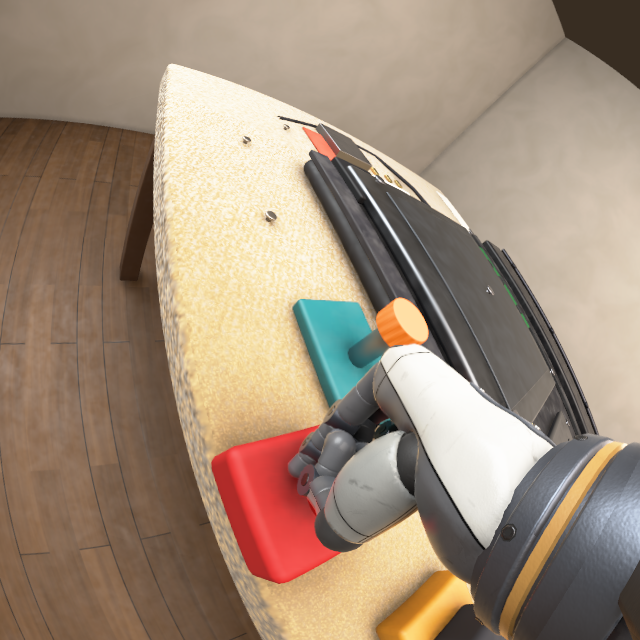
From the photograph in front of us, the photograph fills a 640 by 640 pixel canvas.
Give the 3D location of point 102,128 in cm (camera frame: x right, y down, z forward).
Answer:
(-124.6, -109.7, 127.4)

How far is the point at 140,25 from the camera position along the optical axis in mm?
889

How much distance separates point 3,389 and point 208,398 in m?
0.884

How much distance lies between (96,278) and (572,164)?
2949mm

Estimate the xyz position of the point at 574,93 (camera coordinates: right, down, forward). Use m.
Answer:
(2.032, -1.808, 1.463)

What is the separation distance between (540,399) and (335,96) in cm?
207.0

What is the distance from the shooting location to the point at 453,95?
190.9 cm

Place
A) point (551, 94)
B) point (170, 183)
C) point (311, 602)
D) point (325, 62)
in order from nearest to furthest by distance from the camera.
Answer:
1. point (311, 602)
2. point (170, 183)
3. point (325, 62)
4. point (551, 94)

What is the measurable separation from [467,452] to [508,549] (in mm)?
29

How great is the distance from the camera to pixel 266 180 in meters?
0.431

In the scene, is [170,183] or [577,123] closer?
[170,183]

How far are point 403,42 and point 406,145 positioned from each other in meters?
0.956

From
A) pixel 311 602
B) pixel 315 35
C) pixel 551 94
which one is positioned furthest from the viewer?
pixel 551 94

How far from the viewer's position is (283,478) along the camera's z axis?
0.560 feet

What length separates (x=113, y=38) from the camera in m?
0.878

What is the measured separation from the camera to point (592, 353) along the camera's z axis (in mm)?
1619

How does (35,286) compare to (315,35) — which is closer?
(35,286)

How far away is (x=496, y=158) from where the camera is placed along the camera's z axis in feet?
6.900

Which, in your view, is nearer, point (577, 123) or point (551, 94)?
point (577, 123)

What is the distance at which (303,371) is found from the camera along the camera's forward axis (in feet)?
0.934

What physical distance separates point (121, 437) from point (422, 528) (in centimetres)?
82.5

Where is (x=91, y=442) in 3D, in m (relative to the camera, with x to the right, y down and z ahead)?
(-0.630, 0.338, 0.667)

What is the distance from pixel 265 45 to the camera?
126.9 centimetres
